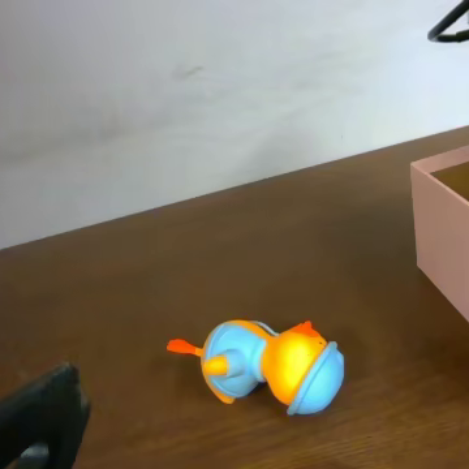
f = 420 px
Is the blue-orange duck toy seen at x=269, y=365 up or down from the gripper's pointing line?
down

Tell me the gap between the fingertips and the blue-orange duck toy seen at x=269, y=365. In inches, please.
around 7.2 in

